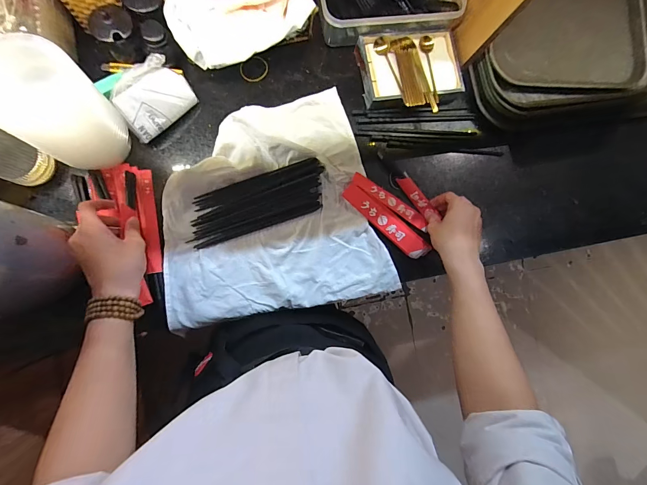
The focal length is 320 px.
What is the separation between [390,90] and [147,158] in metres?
0.430

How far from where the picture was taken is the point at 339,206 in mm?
571

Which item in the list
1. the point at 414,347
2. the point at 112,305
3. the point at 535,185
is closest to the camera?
the point at 112,305

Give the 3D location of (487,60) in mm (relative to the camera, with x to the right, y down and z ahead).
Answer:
(298, -330, 586)

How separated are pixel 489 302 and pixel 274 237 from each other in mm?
338

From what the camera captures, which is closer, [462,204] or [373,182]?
[462,204]

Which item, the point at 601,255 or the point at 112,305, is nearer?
the point at 112,305

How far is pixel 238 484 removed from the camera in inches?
9.45

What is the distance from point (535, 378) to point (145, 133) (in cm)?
190.3

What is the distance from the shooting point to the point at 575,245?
0.621 meters

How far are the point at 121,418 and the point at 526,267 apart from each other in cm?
166.5

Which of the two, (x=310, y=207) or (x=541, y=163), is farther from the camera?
(x=541, y=163)

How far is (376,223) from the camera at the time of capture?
562 millimetres

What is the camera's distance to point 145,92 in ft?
1.562

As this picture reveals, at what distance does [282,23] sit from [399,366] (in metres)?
1.355

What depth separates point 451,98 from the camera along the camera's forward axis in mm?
626

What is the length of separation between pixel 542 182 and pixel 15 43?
0.826 meters

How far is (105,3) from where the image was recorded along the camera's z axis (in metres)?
0.475

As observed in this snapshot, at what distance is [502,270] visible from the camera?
1.502 m

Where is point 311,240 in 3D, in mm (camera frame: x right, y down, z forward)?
(-21, -4, 556)

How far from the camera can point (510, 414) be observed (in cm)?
34.6

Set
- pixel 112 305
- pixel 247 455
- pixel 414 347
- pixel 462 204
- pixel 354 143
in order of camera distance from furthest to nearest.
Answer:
1. pixel 414 347
2. pixel 354 143
3. pixel 462 204
4. pixel 112 305
5. pixel 247 455

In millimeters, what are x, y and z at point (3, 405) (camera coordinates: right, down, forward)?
(-630, 322, 635)
